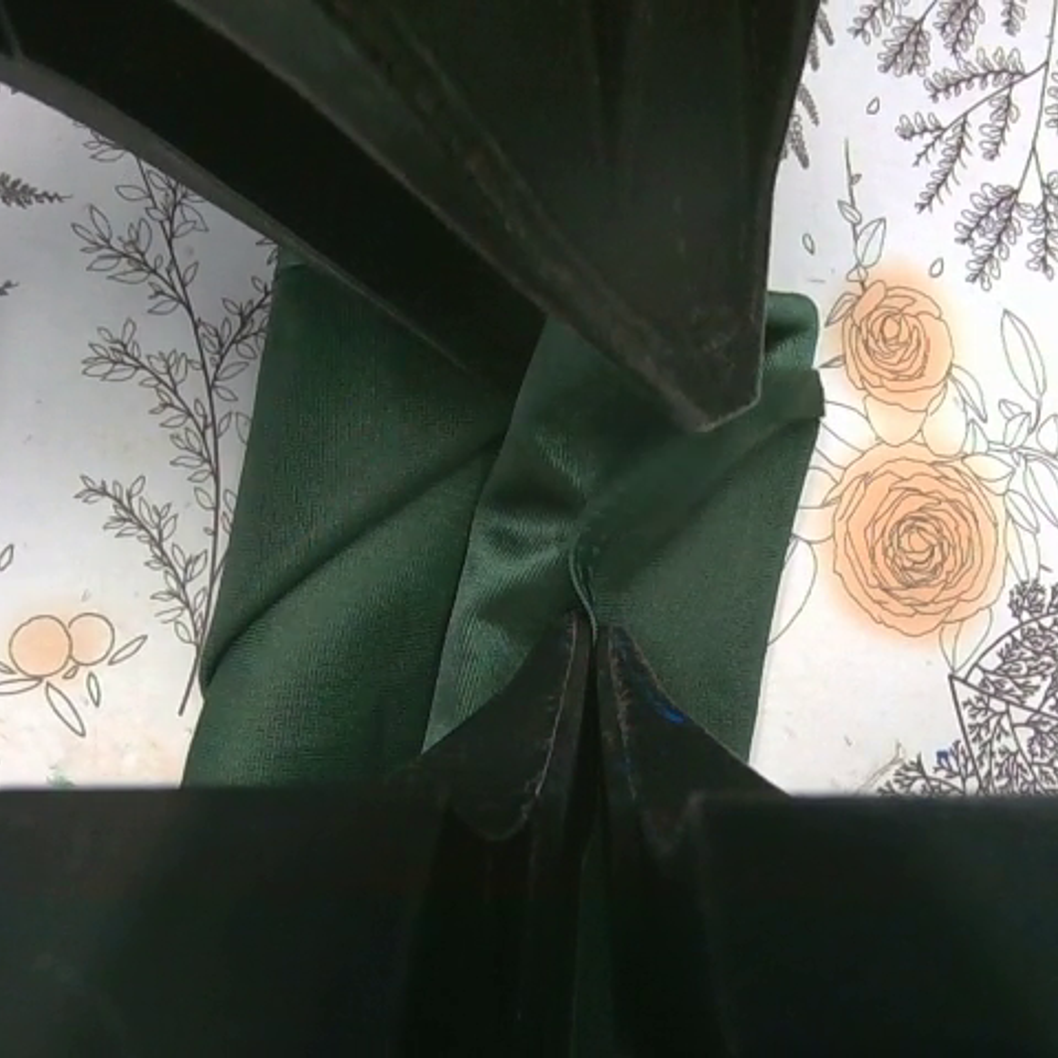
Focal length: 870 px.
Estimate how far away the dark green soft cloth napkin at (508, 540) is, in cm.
15.9
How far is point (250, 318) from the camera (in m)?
0.15
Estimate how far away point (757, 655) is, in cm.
16.5
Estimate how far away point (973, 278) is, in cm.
18.7
